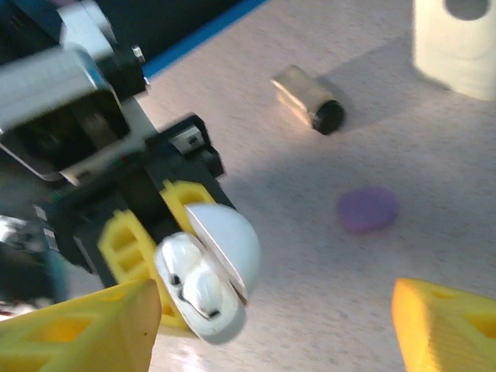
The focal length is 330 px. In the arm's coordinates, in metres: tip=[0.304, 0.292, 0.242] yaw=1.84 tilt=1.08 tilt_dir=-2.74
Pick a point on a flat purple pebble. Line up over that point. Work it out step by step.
Flat purple pebble: pixel (368, 209)
Spot straight below the gripper: (338, 364)
Offset right in the picture: about 0.045 m
Offset up in the picture: about 0.130 m
Picture right, in the arm's axes = (cos(yaw), sin(yaw)) = (cos(1.84), sin(1.84)) = (-0.266, 0.964)
Picture up, in the arm's axes = (-sin(yaw), cos(yaw)) = (-0.964, -0.266)
Move = offset right * picture right + offset up * picture up = 0.045 * (-0.266, 0.964) + 0.130 * (-0.964, -0.266) = (-0.137, 0.009) m
New position = tip + move = (0.304, 0.292) + (-0.137, 0.009) = (0.167, 0.301) m
Length of the move = sqrt((-0.137)^2 + 0.009^2) = 0.137 m
Lined up before moving (within 0.02 m)? 0.137 >= 0.02, so no
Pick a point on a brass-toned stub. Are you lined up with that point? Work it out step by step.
Brass-toned stub: pixel (309, 103)
Spot straight below the gripper: (338, 364)
Offset right in the picture: about -0.001 m
Offset up in the picture: about 0.269 m
Picture right, in the arm's axes = (cos(yaw), sin(yaw)) = (cos(1.84), sin(1.84)) = (-0.266, 0.964)
Picture up, in the arm's axes = (-sin(yaw), cos(yaw)) = (-0.964, -0.266)
Move = offset right * picture right + offset up * picture up = -0.001 * (-0.266, 0.964) + 0.269 * (-0.964, -0.266) = (-0.259, -0.073) m
New position = tip + move = (0.304, 0.292) + (-0.259, -0.073) = (0.045, 0.219) m
Length of the move = sqrt((-0.259)^2 + (-0.073)^2) = 0.269 m
Lined up (within 0.02 m)? 0.269 >= 0.02, so no
